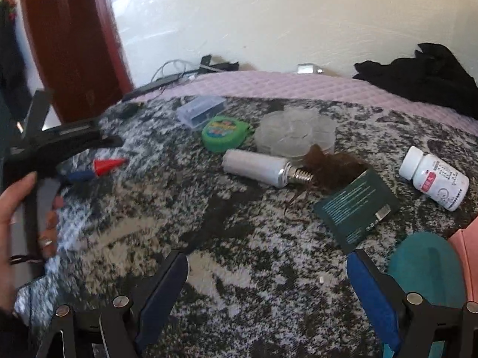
Find the green round case. Give the pixel, then the depth in centimetres.
223,131, 29.4cm
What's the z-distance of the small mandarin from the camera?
This photo doesn't show any small mandarin.
